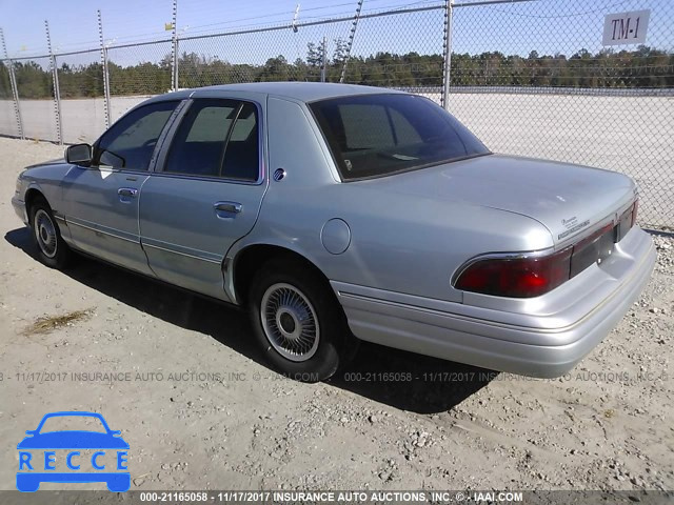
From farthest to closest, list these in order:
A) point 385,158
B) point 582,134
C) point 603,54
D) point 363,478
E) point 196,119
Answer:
point 582,134, point 603,54, point 196,119, point 385,158, point 363,478

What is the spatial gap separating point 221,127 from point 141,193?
0.77 meters

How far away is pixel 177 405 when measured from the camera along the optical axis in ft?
10.9

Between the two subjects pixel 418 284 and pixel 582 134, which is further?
pixel 582 134

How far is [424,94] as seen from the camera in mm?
7746

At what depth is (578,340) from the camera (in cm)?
255

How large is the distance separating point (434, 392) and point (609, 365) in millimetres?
1144

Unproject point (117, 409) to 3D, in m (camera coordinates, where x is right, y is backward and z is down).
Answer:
(-1.24, -3.27, 0.89)

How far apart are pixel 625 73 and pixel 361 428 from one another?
5.62 metres

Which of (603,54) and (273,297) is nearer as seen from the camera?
(273,297)

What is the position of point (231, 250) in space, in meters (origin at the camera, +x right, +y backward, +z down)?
(-0.64, -3.51, -0.01)

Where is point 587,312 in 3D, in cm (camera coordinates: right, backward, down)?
(114, -263, 27)

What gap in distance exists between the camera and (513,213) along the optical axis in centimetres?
256

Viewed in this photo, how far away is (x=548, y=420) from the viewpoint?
3.08 m

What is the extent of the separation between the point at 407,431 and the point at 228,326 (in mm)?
1821

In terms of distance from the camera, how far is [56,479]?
2.75 metres

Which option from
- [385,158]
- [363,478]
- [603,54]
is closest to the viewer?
[363,478]

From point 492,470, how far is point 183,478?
1.44 metres

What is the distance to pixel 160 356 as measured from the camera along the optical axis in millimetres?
3883

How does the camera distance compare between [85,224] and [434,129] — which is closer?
[434,129]

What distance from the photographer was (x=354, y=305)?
9.80 feet

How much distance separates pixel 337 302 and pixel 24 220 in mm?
4149

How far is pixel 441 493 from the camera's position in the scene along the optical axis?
2568 mm
